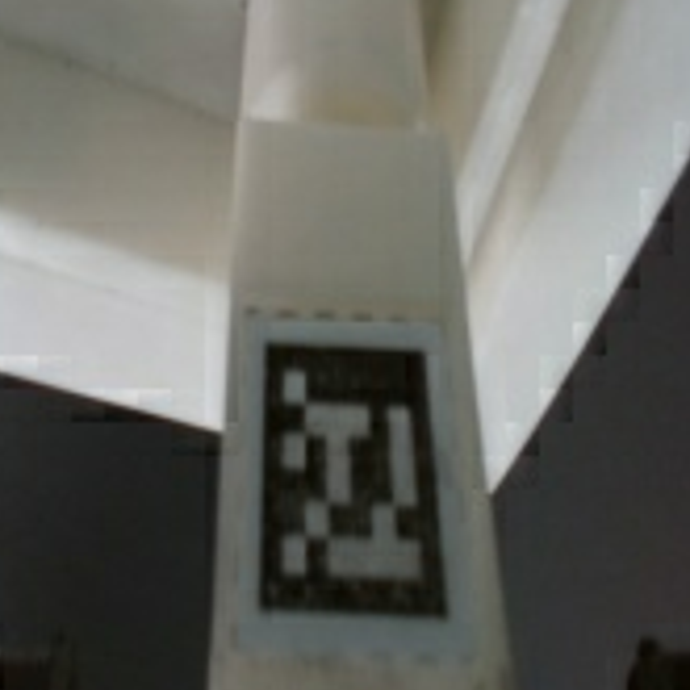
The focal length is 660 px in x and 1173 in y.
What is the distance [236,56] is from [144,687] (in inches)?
7.28

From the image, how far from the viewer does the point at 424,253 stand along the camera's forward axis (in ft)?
0.289

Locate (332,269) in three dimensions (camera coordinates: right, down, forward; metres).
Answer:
(-0.002, -0.006, 0.086)

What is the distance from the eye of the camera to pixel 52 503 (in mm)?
200

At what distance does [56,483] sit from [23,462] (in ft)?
0.033

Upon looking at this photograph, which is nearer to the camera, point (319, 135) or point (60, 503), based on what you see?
point (319, 135)

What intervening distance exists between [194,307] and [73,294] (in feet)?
0.074

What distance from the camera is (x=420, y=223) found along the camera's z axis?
90mm

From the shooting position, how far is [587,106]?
10.5cm

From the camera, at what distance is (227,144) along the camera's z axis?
134 millimetres

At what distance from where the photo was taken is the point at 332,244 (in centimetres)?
8.8

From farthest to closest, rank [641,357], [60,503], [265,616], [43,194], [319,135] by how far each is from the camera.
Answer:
[60,503] > [641,357] > [43,194] > [319,135] > [265,616]

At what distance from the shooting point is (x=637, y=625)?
249 mm

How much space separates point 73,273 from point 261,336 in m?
0.055

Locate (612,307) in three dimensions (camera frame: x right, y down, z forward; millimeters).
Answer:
(66, -5, 168)

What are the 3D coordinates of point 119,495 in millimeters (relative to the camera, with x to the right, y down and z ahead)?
(-69, 26, 200)

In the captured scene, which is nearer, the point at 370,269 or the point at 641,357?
the point at 370,269

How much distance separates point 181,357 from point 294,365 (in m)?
0.057

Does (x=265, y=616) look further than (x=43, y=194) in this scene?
No

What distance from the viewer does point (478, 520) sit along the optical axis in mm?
75

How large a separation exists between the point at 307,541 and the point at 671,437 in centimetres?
15.5

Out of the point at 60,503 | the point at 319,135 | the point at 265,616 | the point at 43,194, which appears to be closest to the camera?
the point at 265,616

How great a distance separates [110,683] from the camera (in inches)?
10.26
